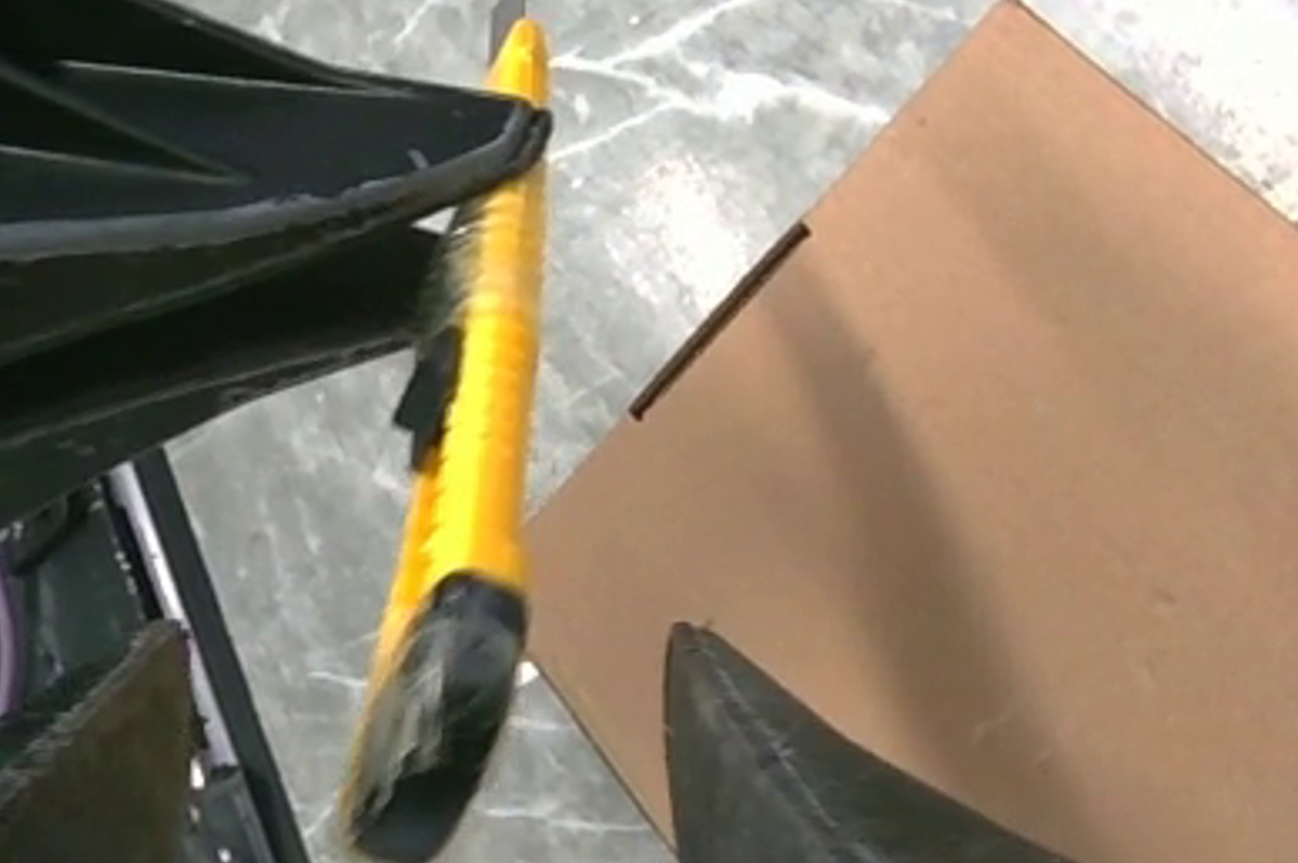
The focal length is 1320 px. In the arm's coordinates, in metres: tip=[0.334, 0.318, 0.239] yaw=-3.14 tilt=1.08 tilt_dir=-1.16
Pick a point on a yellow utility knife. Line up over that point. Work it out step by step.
Yellow utility knife: at (439, 694)
Where the gripper would land: (902, 621)
Offset right in the picture ≈ 0.022 m, ignoring height (the point only appears left of the landing spot because of the viewpoint)
Offset up in the picture ≈ -0.002 m
Picture right, in the arm's axes = (cos(yaw), sin(yaw)) = (cos(-3.14), sin(-3.14)) = (-1.000, -0.002)
Picture up, in the arm's axes = (-sin(yaw), cos(yaw)) = (0.002, -1.000)
Move = offset right × picture right + offset up × picture up = 0.022 × (-1.000, -0.002) + (-0.002) × (0.002, -1.000) = (-0.022, 0.002) m
Target = tip + move = (0.334, 0.318) + (-0.022, 0.002) = (0.312, 0.320) m
Length of the move = √((-0.022)² + 0.002²) = 0.022 m
Lined up already (within 0.02 m)? 0.022 ≥ 0.02, so no
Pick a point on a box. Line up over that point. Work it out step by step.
Box: at (1052, 459)
Where the gripper would land: (902, 621)
Offset right in the picture ≈ 0.031 m
Offset up in the picture ≈ 0.032 m
Picture right, in the arm's axes = (cos(yaw), sin(yaw)) = (cos(-3.14), sin(-3.14)) = (-1.000, -0.002)
Picture up, in the arm's axes = (-sin(yaw), cos(yaw)) = (0.002, -1.000)
Move = offset right × picture right + offset up × picture up = 0.031 × (-1.000, -0.002) + 0.032 × (0.002, -1.000) = (-0.031, -0.032) m
Target = tip + move = (0.334, 0.318) + (-0.031, -0.032) = (0.303, 0.286) m
Length of the move = √((-0.031)² + (-0.032)²) = 0.045 m
Lined up already (within 0.02 m)? 0.045 ≥ 0.02, so no
